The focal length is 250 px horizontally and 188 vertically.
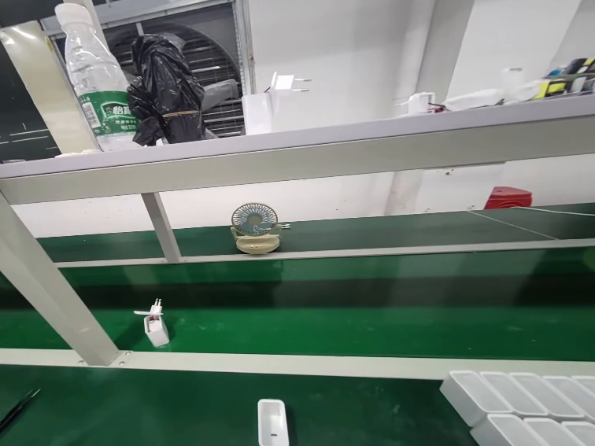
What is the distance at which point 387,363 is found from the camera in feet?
1.42

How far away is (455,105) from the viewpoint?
1.201ft

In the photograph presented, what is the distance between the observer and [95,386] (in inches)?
12.15

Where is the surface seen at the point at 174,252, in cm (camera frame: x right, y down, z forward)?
(-40.5, 12.7, 74.5)

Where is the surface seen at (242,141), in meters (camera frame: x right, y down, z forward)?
(-0.051, -0.099, 0.231)

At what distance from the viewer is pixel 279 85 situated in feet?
0.95

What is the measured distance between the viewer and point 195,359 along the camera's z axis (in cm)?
39.5

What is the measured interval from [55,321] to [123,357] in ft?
0.57

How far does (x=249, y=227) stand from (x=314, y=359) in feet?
1.74

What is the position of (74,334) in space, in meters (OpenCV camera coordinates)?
(-0.353, 0.239, 0.299)

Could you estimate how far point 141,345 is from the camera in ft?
1.34

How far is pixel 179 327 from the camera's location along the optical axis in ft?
1.52

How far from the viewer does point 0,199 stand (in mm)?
210

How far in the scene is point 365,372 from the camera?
40.5 cm
